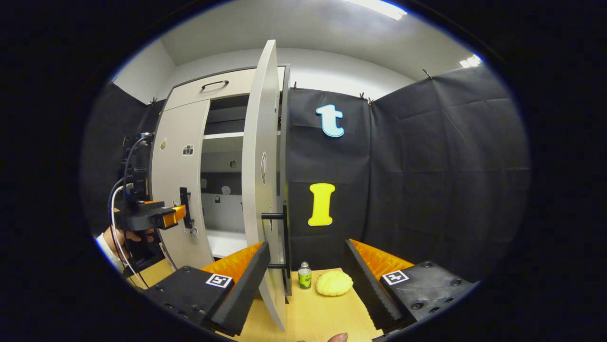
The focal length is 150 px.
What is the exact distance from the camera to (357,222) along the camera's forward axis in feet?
2.717

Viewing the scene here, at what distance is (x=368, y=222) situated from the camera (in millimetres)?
795

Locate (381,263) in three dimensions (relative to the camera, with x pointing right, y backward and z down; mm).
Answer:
(59, -77, 70)

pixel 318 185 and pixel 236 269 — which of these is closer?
pixel 236 269

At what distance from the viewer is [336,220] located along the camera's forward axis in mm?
815

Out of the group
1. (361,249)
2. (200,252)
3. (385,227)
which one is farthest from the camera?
(385,227)

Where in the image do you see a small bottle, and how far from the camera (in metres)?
(304,275), 0.518 metres

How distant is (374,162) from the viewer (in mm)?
786

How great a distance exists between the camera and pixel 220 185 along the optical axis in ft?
1.991

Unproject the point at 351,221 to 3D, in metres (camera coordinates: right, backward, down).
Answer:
(0.295, -0.823, 0.273)

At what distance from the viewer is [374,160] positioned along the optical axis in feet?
2.579

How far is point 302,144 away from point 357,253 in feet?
2.362

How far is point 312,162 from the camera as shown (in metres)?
0.770

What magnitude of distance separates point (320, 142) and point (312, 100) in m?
0.320

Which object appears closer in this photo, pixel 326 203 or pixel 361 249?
pixel 361 249

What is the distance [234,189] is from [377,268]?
665mm

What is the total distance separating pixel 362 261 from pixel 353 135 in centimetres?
82.8

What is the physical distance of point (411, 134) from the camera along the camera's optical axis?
52.9cm
